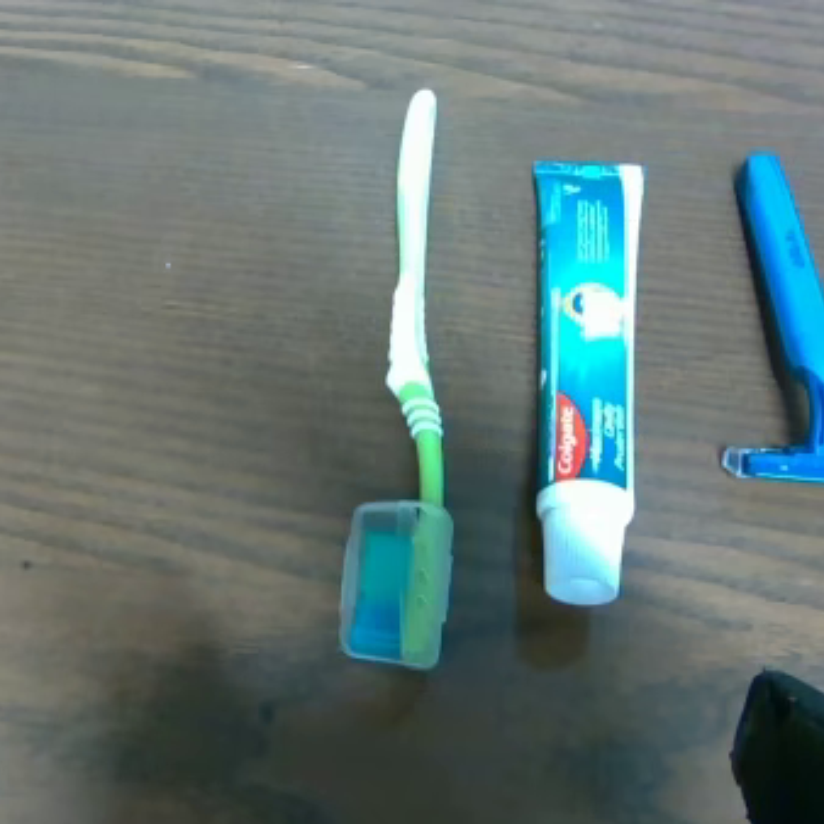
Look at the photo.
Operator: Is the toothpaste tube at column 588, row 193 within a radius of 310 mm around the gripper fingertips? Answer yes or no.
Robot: yes
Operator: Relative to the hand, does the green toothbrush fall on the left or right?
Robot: right
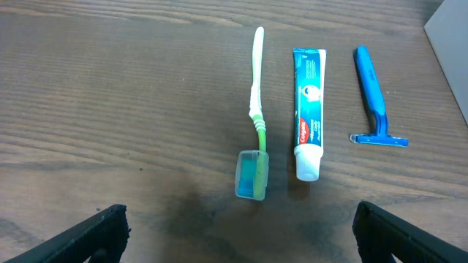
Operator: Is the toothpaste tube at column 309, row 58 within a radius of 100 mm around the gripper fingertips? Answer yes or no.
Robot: no
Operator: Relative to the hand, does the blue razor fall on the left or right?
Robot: right
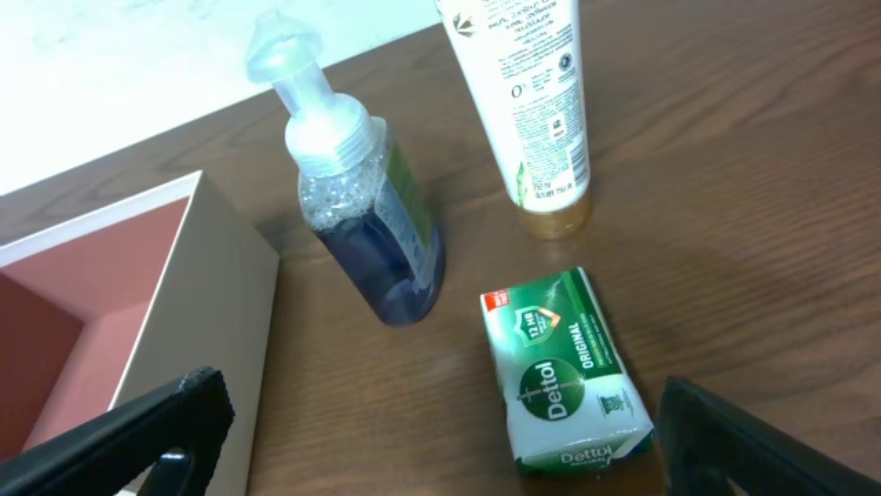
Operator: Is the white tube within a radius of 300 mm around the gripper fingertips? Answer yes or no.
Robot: yes
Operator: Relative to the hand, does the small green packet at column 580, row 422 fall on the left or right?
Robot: right
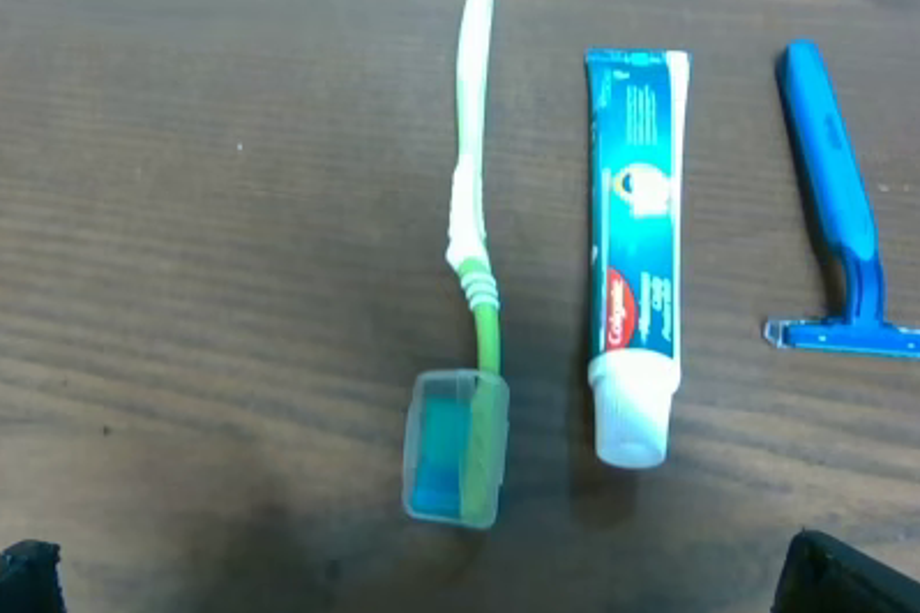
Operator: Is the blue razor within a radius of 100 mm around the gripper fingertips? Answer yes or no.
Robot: no
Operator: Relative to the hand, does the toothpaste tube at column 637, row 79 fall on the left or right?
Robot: right
